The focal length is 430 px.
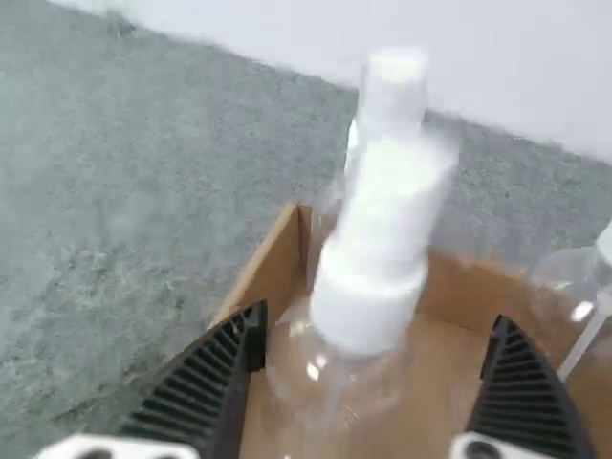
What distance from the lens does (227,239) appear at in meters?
0.332

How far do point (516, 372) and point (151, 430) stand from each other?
0.238 feet

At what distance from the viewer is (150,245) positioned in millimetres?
322

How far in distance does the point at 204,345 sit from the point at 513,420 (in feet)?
0.224

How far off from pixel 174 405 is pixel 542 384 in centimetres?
7.1

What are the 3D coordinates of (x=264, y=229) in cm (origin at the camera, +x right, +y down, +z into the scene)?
(-3.9, 0.0, 34.2)

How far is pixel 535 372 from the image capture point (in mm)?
88

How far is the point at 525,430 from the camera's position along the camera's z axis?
7.6 cm

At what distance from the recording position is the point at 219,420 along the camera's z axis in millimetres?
84

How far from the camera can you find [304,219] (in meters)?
0.293

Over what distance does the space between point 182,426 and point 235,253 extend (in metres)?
0.245

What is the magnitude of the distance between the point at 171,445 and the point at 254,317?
0.046 metres

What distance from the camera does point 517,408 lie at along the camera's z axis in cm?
8.1

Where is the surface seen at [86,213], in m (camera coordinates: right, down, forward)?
(-0.177, -0.013, 0.337)

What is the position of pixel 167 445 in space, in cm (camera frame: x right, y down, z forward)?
(-2.5, 3.7, 7.5)

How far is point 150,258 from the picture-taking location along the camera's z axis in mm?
314

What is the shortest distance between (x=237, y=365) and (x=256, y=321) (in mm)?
17

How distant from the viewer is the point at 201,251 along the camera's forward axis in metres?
0.323
